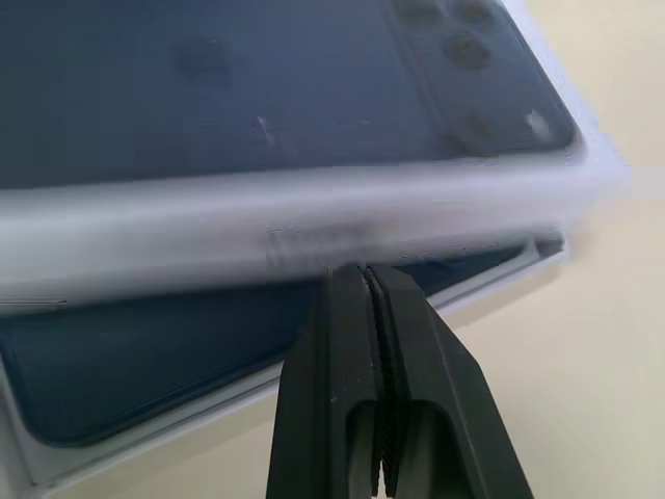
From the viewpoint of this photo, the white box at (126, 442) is 95 mm away.
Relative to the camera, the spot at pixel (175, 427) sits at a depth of 97 mm.
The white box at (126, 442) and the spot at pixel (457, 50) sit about 134 mm from each other.
